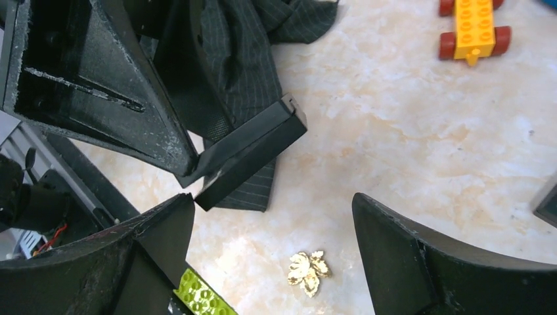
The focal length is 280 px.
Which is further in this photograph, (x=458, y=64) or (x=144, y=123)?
(x=458, y=64)

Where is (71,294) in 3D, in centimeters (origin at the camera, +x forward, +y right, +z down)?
(6.1, -4.5, 2.9)

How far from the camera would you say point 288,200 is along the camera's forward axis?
1.055 ft

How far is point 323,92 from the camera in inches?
14.15

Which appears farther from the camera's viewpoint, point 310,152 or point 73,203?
point 73,203

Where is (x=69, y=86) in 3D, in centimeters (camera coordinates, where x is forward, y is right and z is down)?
(13.4, -10.0, -3.5)

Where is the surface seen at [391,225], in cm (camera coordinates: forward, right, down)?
(9.9, 4.0, 2.3)

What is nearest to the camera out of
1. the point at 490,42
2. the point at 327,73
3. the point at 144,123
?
the point at 144,123

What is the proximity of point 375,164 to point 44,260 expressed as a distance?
285 millimetres

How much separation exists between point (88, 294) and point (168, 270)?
50 mm

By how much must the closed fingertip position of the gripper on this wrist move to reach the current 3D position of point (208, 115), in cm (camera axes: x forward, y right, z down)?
(5.4, -4.6, -5.2)

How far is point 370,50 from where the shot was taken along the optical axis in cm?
35.9

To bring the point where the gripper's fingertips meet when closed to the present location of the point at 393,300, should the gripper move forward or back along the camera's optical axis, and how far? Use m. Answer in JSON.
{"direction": "back", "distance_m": 0.052}

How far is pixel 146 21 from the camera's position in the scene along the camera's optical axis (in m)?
0.178

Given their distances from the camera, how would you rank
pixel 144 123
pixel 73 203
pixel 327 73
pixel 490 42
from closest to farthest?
pixel 144 123
pixel 490 42
pixel 327 73
pixel 73 203

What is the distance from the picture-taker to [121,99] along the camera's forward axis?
0.132 m

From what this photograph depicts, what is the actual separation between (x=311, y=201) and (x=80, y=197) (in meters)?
0.375

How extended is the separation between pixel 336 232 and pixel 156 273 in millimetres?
216

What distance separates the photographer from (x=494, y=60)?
0.976 ft

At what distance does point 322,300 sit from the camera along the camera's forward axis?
270 millimetres

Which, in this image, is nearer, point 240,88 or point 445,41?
point 445,41

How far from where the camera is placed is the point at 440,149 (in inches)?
11.16

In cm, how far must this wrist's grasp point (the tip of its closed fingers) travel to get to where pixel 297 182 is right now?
17.9

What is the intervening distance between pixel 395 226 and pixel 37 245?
0.549 meters

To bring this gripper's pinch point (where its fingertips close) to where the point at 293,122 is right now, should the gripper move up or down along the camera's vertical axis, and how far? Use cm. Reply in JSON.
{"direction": "up", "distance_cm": 3.8}

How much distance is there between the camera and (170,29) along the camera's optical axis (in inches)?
7.50

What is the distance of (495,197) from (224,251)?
0.277 m
